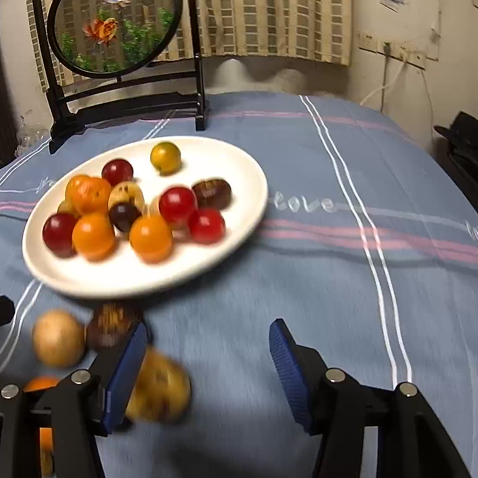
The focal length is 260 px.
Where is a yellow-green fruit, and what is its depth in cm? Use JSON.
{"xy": [164, 157], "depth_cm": 29.2}
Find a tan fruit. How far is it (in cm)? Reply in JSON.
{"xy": [59, 337], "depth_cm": 15.0}
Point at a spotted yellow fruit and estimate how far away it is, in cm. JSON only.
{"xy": [161, 391], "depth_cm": 12.1}
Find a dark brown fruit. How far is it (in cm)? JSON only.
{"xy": [109, 322], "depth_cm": 16.0}
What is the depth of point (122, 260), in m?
0.223
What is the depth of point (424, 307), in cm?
15.8
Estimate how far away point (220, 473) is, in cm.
10.9
